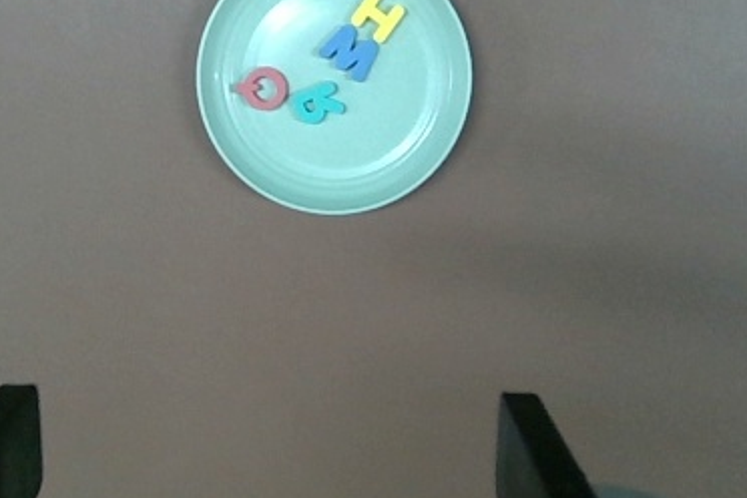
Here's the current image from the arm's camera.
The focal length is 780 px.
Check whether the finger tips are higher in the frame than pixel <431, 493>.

Yes

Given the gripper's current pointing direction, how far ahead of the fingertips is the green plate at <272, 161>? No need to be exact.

About 43 cm

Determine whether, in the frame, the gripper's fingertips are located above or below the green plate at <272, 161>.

Below

